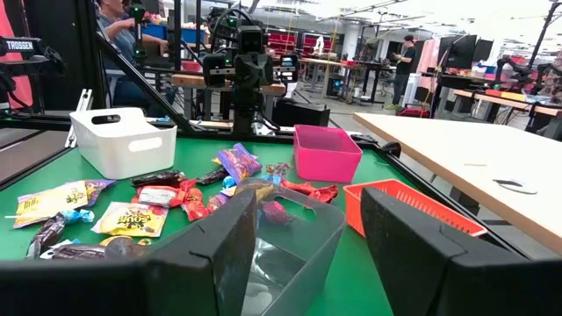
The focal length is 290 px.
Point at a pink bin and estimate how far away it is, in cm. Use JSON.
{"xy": [328, 153], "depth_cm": 54.7}
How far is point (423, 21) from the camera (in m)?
3.693
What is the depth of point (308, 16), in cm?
393.4
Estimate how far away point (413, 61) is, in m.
2.964
